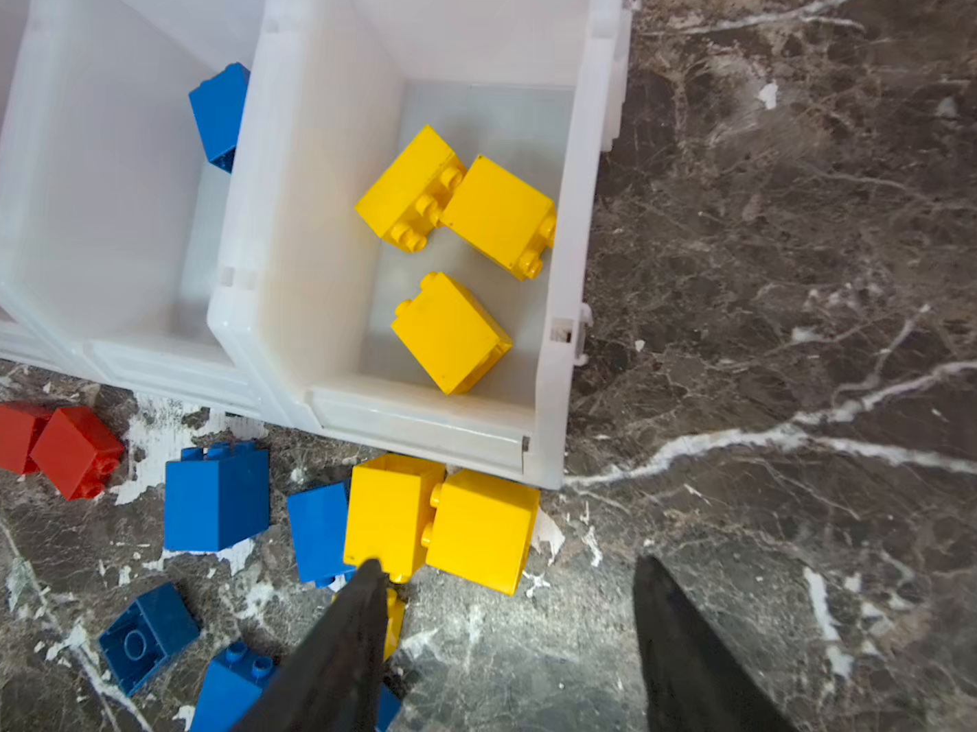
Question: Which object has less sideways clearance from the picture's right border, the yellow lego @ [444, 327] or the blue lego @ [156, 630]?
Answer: The yellow lego.

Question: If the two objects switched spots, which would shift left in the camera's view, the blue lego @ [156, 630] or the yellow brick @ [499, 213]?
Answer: The yellow brick.

